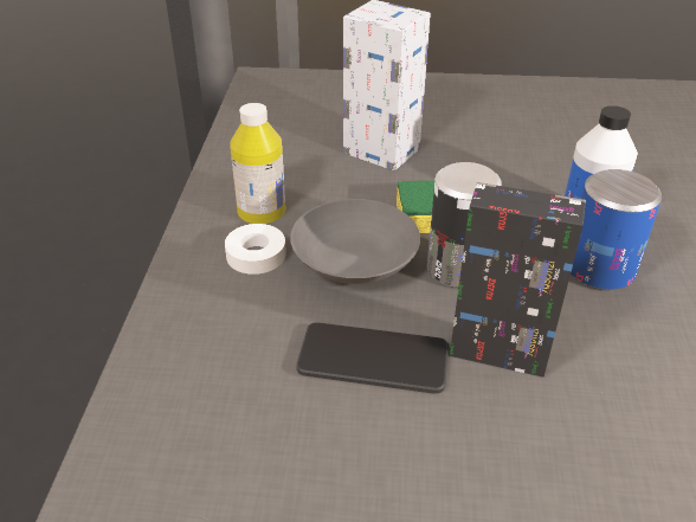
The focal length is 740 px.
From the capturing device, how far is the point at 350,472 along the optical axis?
2.047 ft

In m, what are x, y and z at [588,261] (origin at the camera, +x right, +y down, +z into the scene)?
(0.251, 0.000, 0.786)

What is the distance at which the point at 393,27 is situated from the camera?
867 mm

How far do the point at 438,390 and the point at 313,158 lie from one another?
433mm

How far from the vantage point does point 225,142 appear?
3.406 feet

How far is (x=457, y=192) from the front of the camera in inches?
28.73

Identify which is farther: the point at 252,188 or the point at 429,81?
the point at 429,81

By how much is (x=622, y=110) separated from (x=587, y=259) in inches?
6.49

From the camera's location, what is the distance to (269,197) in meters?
0.870

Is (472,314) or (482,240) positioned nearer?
(482,240)

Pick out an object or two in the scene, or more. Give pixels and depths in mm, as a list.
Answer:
- bottle [257,167]: 840 mm
- box [514,276]: 643 mm
- can [614,227]: 748 mm
- bowl [355,240]: 860 mm

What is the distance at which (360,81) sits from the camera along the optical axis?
3.059 ft

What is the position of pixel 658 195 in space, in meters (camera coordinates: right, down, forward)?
(0.308, -0.065, 0.747)

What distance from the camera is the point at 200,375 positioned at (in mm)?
705

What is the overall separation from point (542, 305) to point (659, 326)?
18.3cm

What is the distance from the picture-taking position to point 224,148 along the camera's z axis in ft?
3.366

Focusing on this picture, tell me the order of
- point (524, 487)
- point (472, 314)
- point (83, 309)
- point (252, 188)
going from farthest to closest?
point (83, 309) > point (252, 188) > point (472, 314) > point (524, 487)

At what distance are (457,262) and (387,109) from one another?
0.835ft
